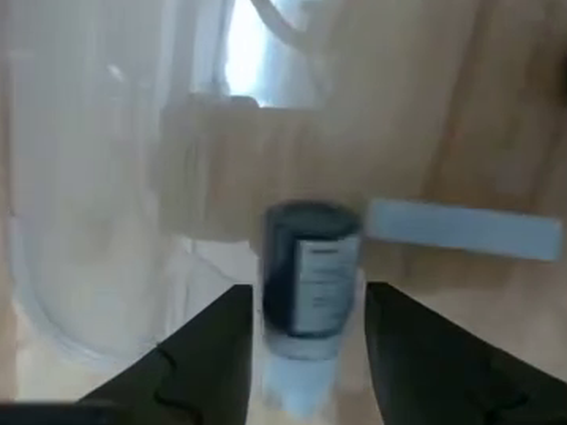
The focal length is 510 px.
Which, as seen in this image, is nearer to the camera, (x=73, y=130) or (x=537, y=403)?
(x=537, y=403)

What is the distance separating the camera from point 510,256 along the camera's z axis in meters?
0.113

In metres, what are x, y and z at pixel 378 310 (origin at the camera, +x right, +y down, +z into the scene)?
(0.017, 0.018, 0.095)

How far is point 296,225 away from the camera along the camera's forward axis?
102 mm

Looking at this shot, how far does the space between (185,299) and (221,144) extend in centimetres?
4.2

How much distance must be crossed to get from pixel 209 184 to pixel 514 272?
0.234 feet

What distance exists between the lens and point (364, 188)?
4.47 inches

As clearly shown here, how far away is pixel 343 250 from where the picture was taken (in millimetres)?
100

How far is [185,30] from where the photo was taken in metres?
0.109

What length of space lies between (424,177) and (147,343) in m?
0.084

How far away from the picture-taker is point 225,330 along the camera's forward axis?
0.266 ft

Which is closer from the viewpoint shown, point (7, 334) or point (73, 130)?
point (73, 130)

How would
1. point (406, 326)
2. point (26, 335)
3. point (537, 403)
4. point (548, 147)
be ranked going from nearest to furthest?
point (537, 403) < point (406, 326) < point (548, 147) < point (26, 335)

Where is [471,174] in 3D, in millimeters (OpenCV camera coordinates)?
(39, -8, 109)

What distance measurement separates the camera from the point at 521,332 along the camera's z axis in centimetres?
11.9

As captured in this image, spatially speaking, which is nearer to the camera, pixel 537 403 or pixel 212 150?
pixel 537 403

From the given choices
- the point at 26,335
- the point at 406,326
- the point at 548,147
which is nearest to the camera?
the point at 406,326

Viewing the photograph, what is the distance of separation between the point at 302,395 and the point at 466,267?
47 millimetres

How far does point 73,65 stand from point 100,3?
0.015 metres

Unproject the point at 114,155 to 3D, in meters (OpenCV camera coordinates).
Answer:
(-0.040, -0.014, 0.121)

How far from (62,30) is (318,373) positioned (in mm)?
95

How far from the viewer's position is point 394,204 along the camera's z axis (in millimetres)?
114

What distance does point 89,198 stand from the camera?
12.6cm
